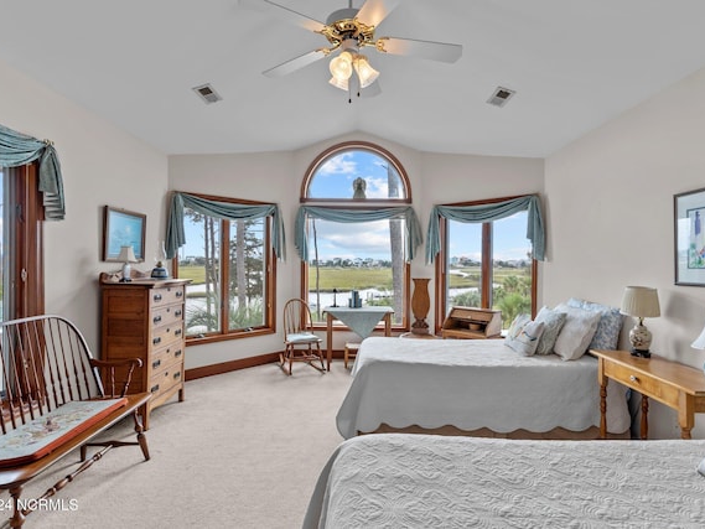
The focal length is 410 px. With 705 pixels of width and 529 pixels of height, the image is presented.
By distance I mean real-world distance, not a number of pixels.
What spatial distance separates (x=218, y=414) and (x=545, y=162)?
4205 millimetres

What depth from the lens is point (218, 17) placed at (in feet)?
8.26

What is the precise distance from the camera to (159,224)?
4447 mm

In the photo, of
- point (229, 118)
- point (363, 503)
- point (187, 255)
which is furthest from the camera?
point (187, 255)

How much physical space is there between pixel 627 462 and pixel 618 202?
2.43 meters

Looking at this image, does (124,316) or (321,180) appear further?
(321,180)

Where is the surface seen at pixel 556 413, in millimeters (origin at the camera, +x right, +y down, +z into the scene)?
(1422, 1034, 2809)

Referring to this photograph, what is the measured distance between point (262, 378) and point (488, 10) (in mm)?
3976

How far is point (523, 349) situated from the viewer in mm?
3128

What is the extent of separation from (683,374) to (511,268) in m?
2.65

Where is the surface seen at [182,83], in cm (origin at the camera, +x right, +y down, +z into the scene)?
(-131, -140, 320)

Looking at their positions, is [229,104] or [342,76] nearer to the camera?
[342,76]

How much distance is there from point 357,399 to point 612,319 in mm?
2027

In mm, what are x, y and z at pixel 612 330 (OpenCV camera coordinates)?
(1968, 497, 3045)

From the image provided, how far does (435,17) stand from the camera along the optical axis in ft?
8.57

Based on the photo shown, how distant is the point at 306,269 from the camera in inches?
215

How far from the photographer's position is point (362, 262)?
217 inches

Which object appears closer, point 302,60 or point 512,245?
point 302,60

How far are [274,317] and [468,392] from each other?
306 cm

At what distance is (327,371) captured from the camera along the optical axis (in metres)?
4.86

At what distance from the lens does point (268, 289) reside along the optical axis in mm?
5272

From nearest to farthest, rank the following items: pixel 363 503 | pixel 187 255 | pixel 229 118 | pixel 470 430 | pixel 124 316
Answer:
pixel 363 503
pixel 470 430
pixel 124 316
pixel 229 118
pixel 187 255

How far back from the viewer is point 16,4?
2142mm
